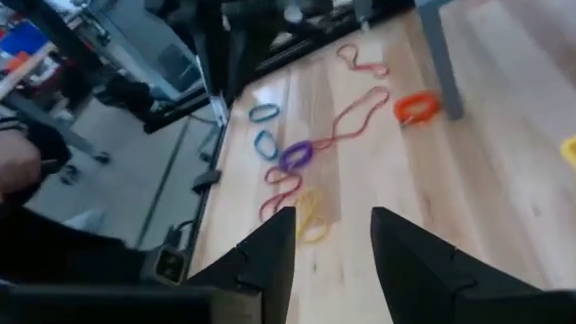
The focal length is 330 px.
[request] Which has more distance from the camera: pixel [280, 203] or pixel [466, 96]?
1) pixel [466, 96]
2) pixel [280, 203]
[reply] 2)
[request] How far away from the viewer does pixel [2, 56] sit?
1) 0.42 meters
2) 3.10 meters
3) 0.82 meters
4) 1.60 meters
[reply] 2)
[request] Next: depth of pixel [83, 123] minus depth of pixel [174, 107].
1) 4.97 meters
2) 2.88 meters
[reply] 2)
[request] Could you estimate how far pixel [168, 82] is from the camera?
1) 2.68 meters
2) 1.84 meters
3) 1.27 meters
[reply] 2)
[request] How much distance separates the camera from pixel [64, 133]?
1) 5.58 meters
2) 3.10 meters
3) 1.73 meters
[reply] 2)
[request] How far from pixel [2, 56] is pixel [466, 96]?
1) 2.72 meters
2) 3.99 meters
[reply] 2)
